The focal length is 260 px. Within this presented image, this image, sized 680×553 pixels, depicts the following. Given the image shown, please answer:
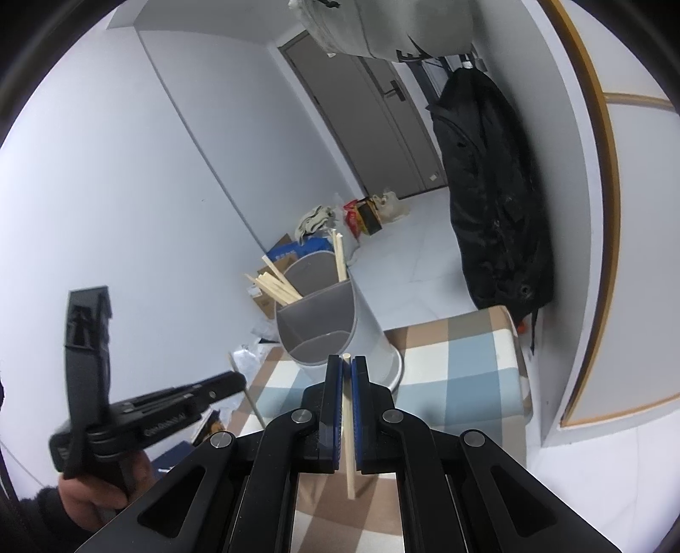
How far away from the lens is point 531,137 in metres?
0.238

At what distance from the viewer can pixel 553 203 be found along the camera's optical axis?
0.254m

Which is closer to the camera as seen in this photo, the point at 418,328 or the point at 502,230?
the point at 502,230

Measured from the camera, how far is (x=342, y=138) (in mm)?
2229

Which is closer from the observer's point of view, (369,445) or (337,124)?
(369,445)

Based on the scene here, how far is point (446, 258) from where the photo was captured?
1.273 meters

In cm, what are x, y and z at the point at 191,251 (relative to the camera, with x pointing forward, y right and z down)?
(108.1, -75.2, -21.4)

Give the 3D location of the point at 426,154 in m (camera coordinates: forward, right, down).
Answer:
(2.059, 0.706, -1.281)

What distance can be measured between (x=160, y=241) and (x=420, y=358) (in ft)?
3.848

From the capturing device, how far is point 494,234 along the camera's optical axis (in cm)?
33.0

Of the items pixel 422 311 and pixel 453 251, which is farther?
pixel 453 251

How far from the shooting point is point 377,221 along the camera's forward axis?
198.1 cm

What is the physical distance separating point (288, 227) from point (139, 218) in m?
0.993

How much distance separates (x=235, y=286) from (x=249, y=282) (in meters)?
0.096

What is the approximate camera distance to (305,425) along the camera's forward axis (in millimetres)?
75

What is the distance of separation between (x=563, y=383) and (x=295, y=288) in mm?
449

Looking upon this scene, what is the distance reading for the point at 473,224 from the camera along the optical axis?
0.345 metres

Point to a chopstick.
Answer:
(349,426)
